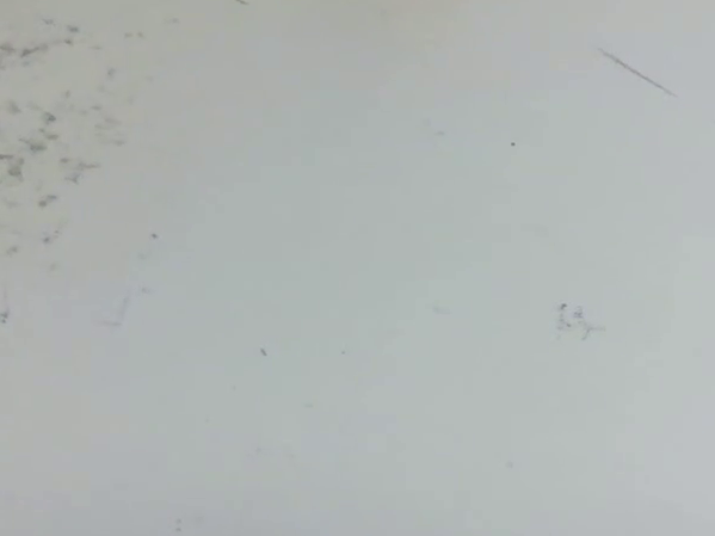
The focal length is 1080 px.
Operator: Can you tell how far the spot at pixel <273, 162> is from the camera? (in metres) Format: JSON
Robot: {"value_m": 0.370}
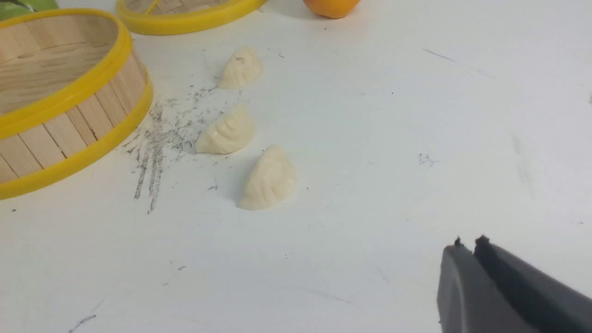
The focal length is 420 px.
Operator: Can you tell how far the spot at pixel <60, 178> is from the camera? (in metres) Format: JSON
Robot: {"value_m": 0.355}
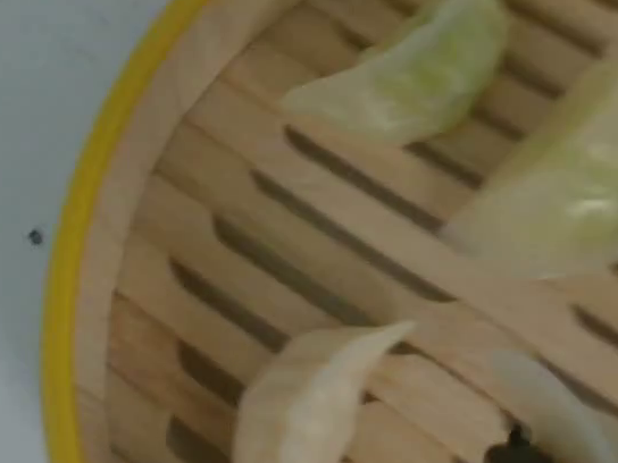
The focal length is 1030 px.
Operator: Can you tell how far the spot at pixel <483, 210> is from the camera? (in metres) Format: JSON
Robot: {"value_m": 0.226}
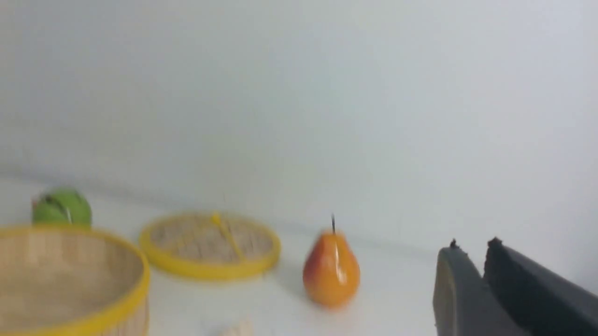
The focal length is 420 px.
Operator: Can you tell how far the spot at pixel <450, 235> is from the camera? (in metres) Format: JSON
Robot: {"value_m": 0.829}
